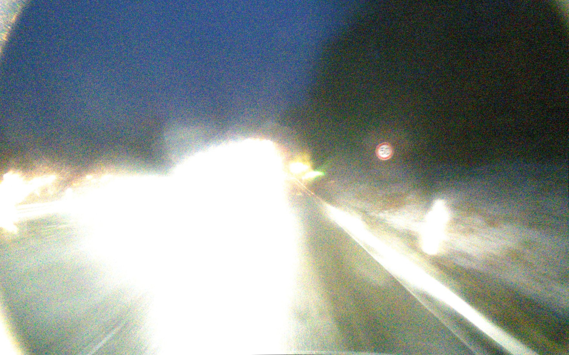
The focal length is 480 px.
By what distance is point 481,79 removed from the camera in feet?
47.4

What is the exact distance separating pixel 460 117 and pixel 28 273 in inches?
575

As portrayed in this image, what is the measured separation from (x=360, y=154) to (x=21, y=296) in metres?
13.0

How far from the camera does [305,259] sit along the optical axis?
28.3 ft

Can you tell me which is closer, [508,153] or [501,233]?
[501,233]

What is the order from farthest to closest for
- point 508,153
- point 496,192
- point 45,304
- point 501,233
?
point 508,153 → point 496,192 → point 501,233 → point 45,304

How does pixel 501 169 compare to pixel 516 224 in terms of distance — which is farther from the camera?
pixel 501 169

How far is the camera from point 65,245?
10.3 metres

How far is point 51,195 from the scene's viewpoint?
11.7 m

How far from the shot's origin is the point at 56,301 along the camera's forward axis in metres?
5.69

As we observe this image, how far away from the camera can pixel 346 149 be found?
1731 centimetres

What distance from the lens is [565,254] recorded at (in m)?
6.65

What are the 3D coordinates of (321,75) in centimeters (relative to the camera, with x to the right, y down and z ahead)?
(350, -1031, 5223)

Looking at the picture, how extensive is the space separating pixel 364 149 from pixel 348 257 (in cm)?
897

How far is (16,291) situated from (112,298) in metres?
1.34

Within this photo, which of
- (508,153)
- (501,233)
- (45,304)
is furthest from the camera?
(508,153)

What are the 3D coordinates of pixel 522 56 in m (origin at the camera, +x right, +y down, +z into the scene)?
(6.63, -3.21, 13.62)

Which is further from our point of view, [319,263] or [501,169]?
[501,169]

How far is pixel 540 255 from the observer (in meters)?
6.99

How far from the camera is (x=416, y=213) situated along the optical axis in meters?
9.05

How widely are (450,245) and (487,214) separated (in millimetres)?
1875

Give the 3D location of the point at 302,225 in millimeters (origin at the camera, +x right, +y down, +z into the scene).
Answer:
(393, 1438, 14220)

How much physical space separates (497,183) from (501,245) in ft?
14.2
